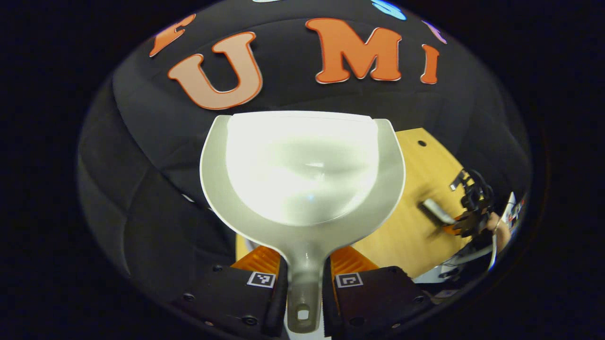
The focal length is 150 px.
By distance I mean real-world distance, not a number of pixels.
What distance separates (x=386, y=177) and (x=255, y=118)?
0.155 metres

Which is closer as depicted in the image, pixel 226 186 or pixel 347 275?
pixel 347 275

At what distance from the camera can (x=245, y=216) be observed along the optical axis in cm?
12.5

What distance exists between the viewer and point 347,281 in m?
0.058

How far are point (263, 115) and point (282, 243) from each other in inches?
5.62

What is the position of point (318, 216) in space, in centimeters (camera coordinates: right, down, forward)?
(1.6, 4.9, 14.3)

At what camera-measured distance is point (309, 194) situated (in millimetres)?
152

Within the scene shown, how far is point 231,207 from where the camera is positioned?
0.123 m

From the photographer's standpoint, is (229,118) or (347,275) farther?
(229,118)

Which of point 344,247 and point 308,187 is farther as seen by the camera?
point 308,187

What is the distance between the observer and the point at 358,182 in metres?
0.152

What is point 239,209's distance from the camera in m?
0.129

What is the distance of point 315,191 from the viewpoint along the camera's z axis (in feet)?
0.500

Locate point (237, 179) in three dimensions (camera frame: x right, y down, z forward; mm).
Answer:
(-66, 8, 146)

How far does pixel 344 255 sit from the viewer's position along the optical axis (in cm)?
9.3

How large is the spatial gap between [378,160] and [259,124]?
5.40 inches

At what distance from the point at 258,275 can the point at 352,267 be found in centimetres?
6.0

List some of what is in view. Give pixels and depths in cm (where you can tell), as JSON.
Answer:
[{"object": "broom", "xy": [435, 211]}, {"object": "desktop", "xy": [407, 227]}, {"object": "pale dustpan", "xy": [302, 170], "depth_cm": 15.6}]
